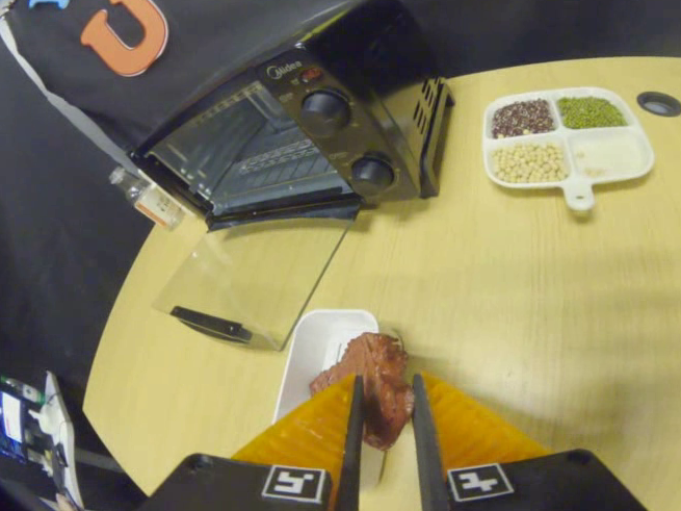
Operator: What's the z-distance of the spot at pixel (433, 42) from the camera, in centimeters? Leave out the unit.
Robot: 43
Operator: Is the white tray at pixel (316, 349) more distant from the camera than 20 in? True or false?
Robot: False.
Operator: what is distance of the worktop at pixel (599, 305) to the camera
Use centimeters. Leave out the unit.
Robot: 18
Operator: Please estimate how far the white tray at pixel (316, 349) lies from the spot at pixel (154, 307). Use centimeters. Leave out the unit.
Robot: 40
